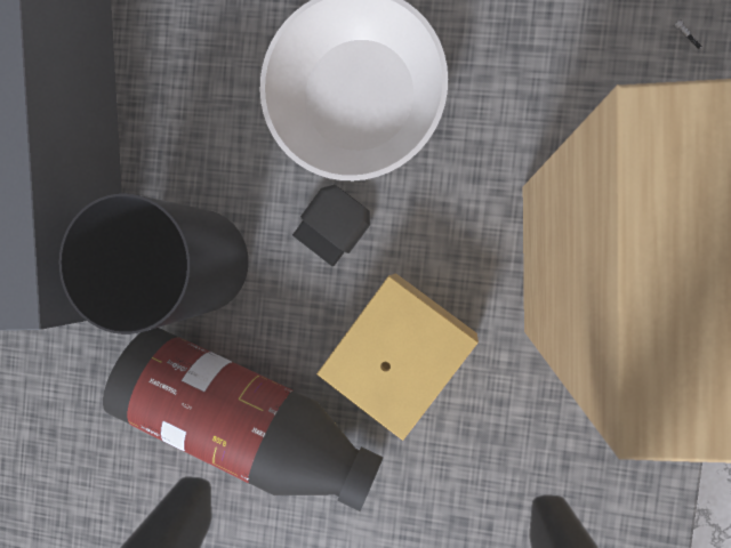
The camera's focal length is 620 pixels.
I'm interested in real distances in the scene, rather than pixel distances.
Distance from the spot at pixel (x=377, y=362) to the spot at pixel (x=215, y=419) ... 86 millimetres
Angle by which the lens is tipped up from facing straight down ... 9 degrees
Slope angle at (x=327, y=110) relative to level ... 0 degrees
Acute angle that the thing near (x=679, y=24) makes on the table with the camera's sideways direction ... 50 degrees
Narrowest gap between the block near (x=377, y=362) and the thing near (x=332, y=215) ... 27 millimetres
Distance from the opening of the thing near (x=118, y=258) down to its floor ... 79 millimetres
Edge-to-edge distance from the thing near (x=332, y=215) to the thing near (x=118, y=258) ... 30 millimetres
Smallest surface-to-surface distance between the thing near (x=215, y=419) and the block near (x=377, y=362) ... 15 millimetres
